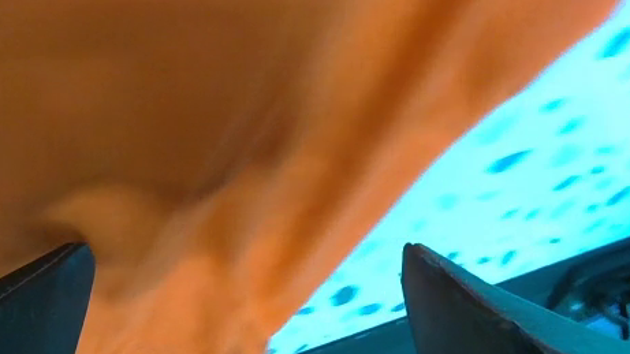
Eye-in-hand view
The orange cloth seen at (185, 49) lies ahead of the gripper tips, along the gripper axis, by 1.9 cm.
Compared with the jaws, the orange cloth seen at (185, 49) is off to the left.
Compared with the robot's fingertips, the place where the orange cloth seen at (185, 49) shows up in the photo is higher.
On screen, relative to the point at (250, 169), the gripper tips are lower.
